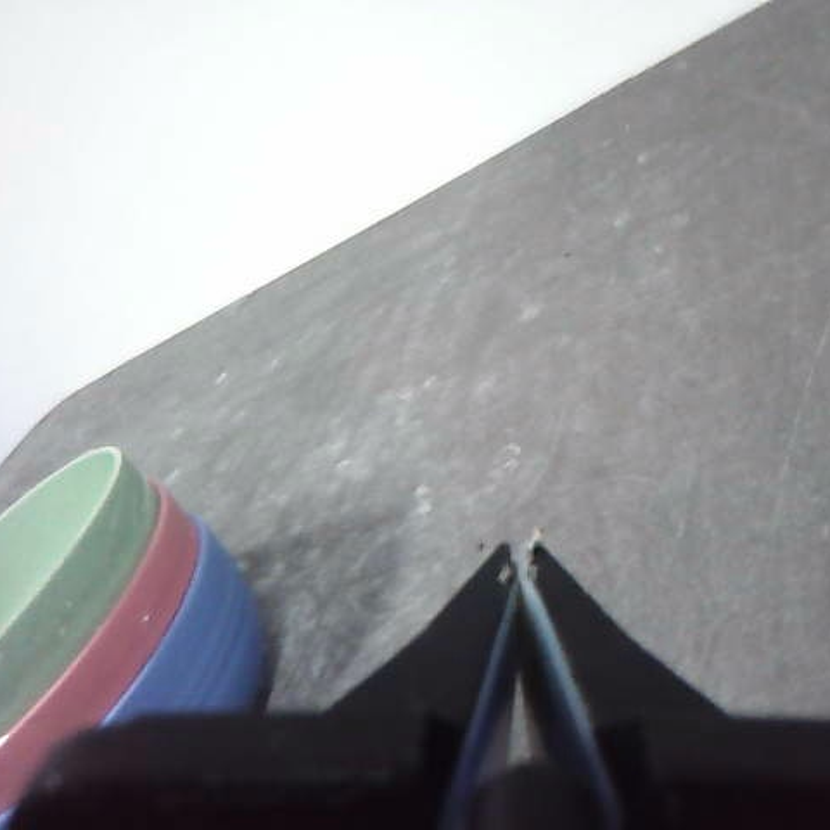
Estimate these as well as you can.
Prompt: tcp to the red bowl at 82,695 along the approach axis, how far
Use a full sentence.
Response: Depth-wise, along the approach, the red bowl at 82,695 lies in front of the fingers by 84 millimeters.

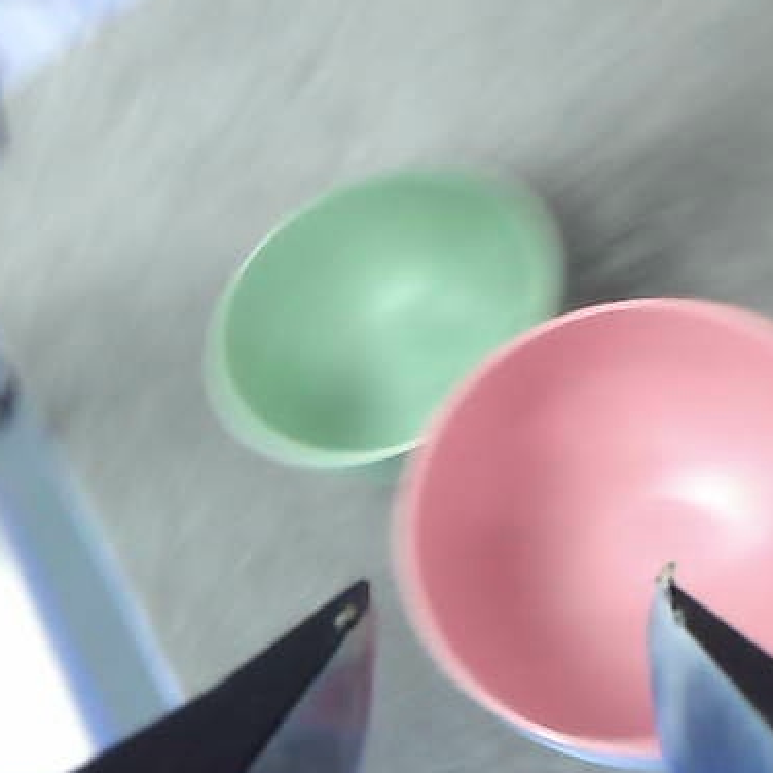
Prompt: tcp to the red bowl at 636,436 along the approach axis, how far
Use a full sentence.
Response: Depth-wise, along the approach, the red bowl at 636,436 lies in front of the fingers by 216 millimeters.

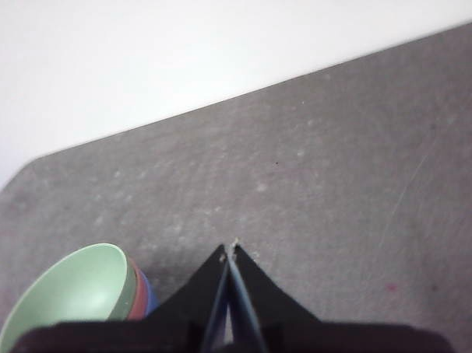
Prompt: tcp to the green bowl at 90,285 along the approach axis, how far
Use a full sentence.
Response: Depth-wise, along the approach, the green bowl lies in front of the fingers by 239 millimeters.

